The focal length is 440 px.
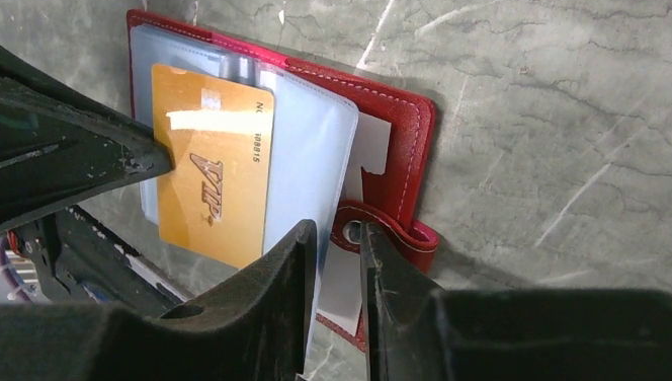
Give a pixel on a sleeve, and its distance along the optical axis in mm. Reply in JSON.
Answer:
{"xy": [308, 154], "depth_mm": 156}

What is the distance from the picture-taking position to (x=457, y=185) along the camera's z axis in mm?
135

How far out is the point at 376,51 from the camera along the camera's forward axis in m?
0.14

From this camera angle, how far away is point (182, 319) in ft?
0.23

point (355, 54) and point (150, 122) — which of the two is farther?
point (150, 122)

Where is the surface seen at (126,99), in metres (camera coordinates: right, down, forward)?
(-0.111, -0.048, 0.236)

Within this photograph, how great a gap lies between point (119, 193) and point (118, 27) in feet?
0.34

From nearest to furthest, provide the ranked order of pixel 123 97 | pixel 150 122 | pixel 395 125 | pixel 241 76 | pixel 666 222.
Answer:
1. pixel 666 222
2. pixel 395 125
3. pixel 241 76
4. pixel 150 122
5. pixel 123 97

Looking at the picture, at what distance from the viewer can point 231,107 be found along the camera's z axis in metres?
0.17

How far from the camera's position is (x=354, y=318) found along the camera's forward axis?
18.2 cm

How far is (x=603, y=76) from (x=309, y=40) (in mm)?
92

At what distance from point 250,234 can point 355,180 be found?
59 millimetres

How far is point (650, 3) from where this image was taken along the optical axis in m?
0.09

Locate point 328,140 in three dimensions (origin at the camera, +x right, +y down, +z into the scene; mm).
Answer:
(-2, -17, 148)

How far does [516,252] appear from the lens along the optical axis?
5.14 inches

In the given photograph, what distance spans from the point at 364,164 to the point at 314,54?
42 mm

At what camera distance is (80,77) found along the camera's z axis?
25.8cm

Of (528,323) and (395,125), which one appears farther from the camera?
(395,125)
